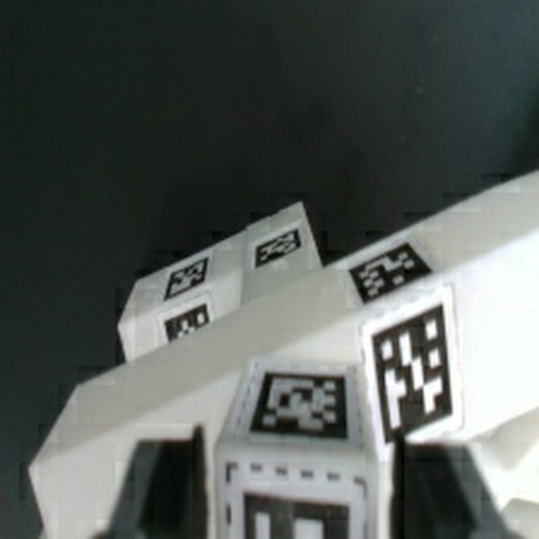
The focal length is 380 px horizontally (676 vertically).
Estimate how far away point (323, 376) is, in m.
0.08
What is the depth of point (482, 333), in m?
0.10
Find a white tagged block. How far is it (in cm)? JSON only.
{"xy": [292, 460], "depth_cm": 6.5}
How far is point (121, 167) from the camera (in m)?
0.19
